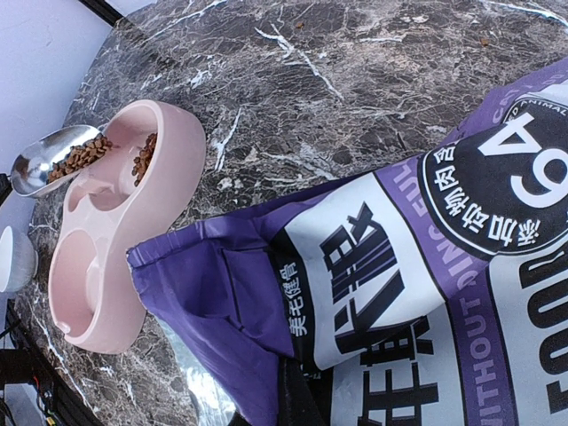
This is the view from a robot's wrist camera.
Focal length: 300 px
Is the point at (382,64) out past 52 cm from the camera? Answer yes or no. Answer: No
